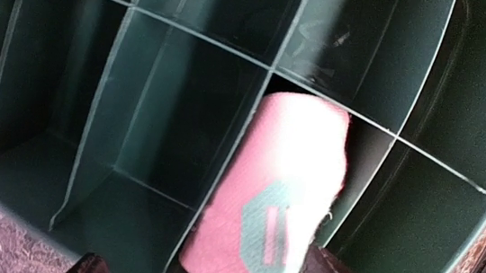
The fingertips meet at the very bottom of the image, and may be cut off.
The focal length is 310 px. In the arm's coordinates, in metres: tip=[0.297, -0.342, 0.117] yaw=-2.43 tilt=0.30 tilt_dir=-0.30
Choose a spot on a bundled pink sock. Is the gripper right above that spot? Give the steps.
Bundled pink sock: at (244, 256)
Where the gripper would land: (217, 224)
Offset right in the image ≈ 0.013 m
Offset up in the image ≈ -0.010 m
Image right, in the arm's axes = (cos(yaw), sin(yaw)) = (cos(-2.43), sin(-2.43)) = (-0.757, -0.653)
Image up, in the arm's axes = (-sin(yaw), cos(yaw)) = (0.653, -0.757)
Move = offset right × image right + offset up × image up = 0.013 × (-0.757, -0.653) + (-0.010) × (0.653, -0.757) = (-0.016, -0.001) m
Target = tip + move = (0.297, -0.342) + (-0.016, -0.001) = (0.281, -0.343) m
Distance to move = √((-0.016)² + (-0.001)²) = 0.016 m
Lined up (within 0.02 m)? 0.016 < 0.02, so yes
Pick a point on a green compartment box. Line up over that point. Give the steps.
Green compartment box: at (100, 37)
Where the gripper would land: (217, 224)
Offset right in the image ≈ -0.084 m
Offset up in the image ≈ 0.082 m
Image right, in the arm's axes = (cos(yaw), sin(yaw)) = (cos(-2.43), sin(-2.43)) = (-0.757, -0.653)
Image up, in the arm's axes = (-sin(yaw), cos(yaw)) = (0.653, -0.757)
Move = offset right × image right + offset up × image up = -0.084 × (-0.757, -0.653) + 0.082 × (0.653, -0.757) = (0.117, -0.007) m
Target = tip + move = (0.297, -0.342) + (0.117, -0.007) = (0.414, -0.349) m
Distance to move = √(0.117² + (-0.007)²) = 0.117 m
Lined up to begin with (within 0.02 m)? 0.117 ≥ 0.02, so no
